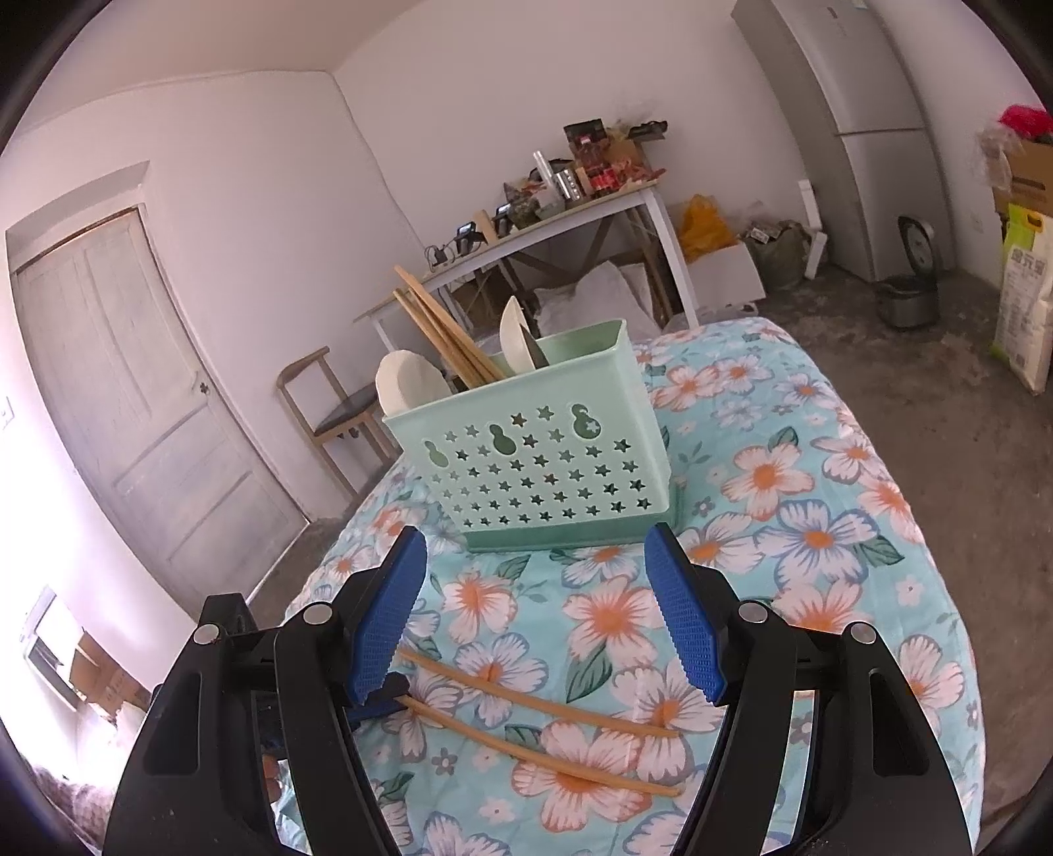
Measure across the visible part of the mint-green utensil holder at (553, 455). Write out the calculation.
True size ≈ 15.0 cm
Opposite edges: (500, 358), (562, 547)
Apparent size = sqrt((562 - 500)^2 + (547 - 358)^2) = 199 px
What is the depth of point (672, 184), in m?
1.814
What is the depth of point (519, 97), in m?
1.745
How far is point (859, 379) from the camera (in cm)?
97.1
